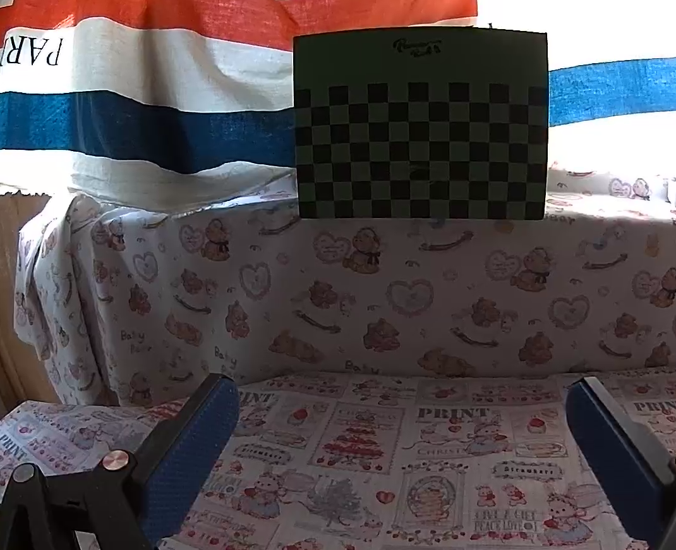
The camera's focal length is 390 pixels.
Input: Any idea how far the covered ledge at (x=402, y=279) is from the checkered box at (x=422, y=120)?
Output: 121 mm
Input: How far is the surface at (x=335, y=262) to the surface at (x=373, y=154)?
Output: 92 mm
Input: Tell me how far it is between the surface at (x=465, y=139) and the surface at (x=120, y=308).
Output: 366 mm
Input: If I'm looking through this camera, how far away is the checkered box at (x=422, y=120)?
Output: 231 mm
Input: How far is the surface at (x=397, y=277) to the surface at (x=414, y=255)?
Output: 22 mm
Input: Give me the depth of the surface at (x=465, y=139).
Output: 229 mm
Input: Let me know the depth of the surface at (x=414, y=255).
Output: 285 mm
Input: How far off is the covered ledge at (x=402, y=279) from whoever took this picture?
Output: 294 mm
